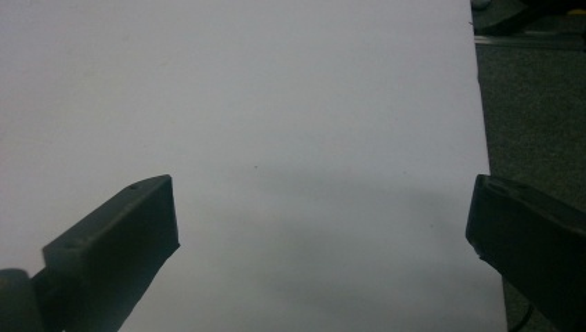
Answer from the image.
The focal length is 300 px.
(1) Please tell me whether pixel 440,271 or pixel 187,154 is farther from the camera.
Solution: pixel 187,154
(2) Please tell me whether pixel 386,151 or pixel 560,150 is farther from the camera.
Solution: pixel 560,150
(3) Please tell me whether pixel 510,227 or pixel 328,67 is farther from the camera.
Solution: pixel 328,67
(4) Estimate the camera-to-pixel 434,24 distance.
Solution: around 196 millimetres
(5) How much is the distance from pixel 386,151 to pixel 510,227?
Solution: around 77 millimetres
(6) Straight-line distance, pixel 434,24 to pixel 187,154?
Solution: around 177 millimetres
